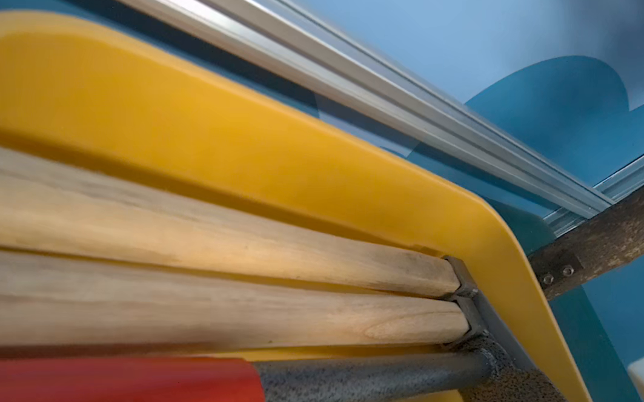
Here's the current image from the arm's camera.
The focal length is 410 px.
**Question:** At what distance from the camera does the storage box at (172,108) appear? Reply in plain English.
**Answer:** It's roughly 17.5cm from the lens.

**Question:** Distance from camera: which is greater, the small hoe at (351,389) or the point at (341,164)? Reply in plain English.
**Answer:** The point at (341,164) is the farther one.

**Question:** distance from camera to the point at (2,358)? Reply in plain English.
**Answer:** Roughly 10.1cm.

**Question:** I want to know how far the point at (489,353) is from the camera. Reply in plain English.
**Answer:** 23.4cm from the camera.

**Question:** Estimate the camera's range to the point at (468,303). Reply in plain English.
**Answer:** Roughly 24.9cm from the viewpoint.

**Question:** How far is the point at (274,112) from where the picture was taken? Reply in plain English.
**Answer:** 19.1cm.

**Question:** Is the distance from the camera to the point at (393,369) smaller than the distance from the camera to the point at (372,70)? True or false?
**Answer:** true

